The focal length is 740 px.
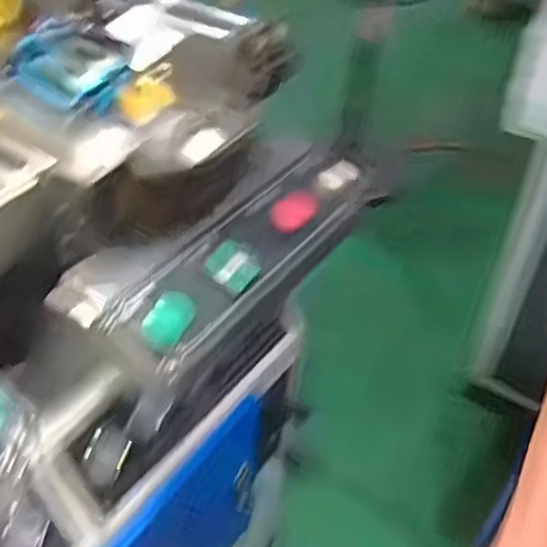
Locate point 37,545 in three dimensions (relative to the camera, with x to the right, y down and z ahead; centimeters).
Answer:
(-25.6, 29.6, 78.2)

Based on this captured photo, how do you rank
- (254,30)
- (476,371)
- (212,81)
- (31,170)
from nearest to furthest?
(31,170) < (254,30) < (212,81) < (476,371)

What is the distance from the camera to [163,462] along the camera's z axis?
96.2 cm

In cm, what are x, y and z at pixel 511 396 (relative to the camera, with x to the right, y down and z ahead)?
(60.3, 31.5, 196.3)

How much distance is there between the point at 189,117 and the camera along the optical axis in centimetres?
79.9

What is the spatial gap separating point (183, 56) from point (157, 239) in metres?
0.244

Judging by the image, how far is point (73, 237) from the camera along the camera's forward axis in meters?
0.788

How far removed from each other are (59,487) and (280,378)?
0.440 meters

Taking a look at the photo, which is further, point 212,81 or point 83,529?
point 212,81

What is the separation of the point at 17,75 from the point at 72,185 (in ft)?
0.796

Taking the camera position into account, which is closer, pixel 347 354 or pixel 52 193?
pixel 52 193

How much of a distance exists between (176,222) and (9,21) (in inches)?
12.64

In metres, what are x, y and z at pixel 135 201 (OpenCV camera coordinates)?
(-0.152, -0.079, 0.808)

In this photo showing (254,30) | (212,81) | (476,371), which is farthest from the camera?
(476,371)

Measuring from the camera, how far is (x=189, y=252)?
0.842m

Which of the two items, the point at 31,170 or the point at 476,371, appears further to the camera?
the point at 476,371

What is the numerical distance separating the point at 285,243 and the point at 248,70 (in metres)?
0.219

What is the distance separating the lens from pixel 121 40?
3.202 ft

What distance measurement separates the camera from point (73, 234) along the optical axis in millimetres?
786

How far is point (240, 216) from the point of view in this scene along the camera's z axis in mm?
923

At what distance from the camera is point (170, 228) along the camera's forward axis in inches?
32.69

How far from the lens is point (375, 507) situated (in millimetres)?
1716

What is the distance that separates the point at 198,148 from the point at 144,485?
431mm
